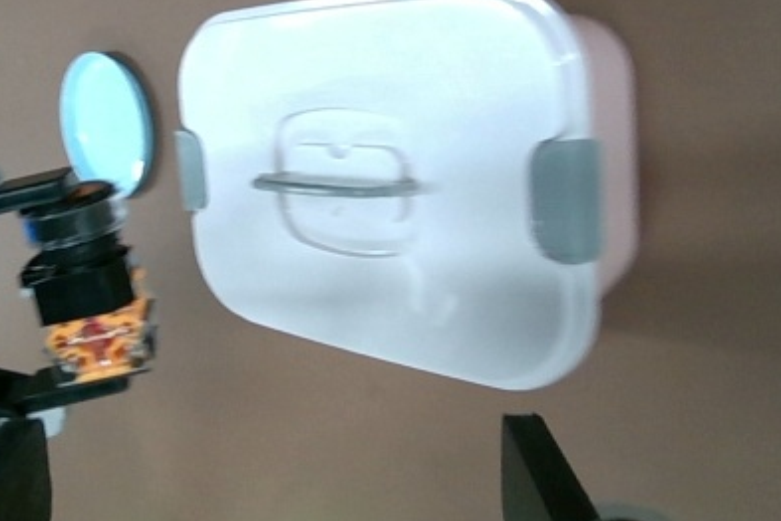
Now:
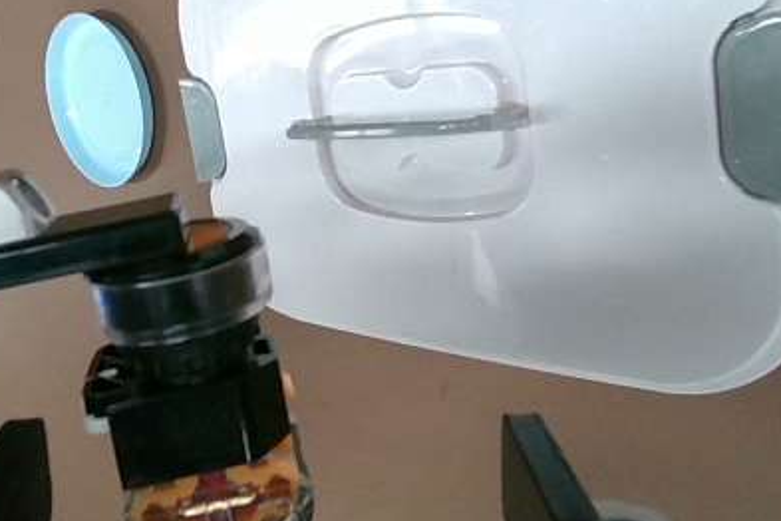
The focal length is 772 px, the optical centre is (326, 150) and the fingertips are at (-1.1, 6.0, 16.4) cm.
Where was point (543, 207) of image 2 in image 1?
[423, 252]
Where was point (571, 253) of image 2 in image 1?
[440, 286]
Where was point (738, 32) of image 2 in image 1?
[540, 151]
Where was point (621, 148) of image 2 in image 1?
[471, 217]
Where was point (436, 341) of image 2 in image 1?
[353, 343]
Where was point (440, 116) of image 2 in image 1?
[359, 182]
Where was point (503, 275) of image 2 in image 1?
[398, 298]
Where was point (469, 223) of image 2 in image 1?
[377, 259]
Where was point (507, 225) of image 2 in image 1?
[401, 263]
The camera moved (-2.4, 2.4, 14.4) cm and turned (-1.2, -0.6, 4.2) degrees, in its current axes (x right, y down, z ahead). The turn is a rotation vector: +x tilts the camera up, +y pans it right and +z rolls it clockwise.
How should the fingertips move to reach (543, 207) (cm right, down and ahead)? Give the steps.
Same point in image 1: (423, 252)
Lens distortion: small
Corrected for the turn = (423, 252) rotated by (1.2, 0.6, -4.2) degrees = (438, 228)
Parallax in x = 438 - 543 = -105 px
Pixels from centre = 438 - 326 = 112 px
Depth = (focal length · move right - pixels from centre · move ahead) / parallax = (772 · (-2.4) - 112 · 14.4) / (-105) = (-1852.8 - 1612.8) / (-105) = -3465.6 / (-105) = 33.0 cm
Right of the camera = (x - centre x) · depth / focal length = (543 - 326) · 33.0 / 772 = 9.3 cm
Down from the camera = (y - centre y) · depth / focal length = (207 - 150) · 33.0 / 772 = 2.4 cm
Offset = (right, down, depth) - fingertips = (9.3, 2.4, 33.0) - (-1.1, 6.0, 16.4) = (10.4, -3.6, 16.6) cm
Between the fingers? no
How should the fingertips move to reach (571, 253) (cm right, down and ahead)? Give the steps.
Same point in image 1: (440, 286)
Lens distortion: small
Corrected for the turn = (440, 286) rotated by (1.2, 0.6, -4.2) degrees = (457, 261)
Parallax in x = 457 - 571 = -114 px
Pixels from centre = 457 - 326 = 131 px
Depth = (focal length · move right - pixels from centre · move ahead) / parallax = (772 · (-2.4) - 131 · 14.4) / (-114) = (-1852.8 - 1886.4) / (-114) = -3739.2 / (-114) = 32.8 cm
Right of the camera = (x - centre x) · depth / focal length = (571 - 326) · 32.8 / 772 = 10.4 cm
Down from the camera = (y - centre y) · depth / focal length = (253 - 150) · 32.8 / 772 = 4.4 cm
Offset = (right, down, depth) - fingertips = (10.4, 4.4, 32.8) - (-1.1, 6.0, 16.4) = (11.5, -1.6, 16.4) cm
Between the fingers? no
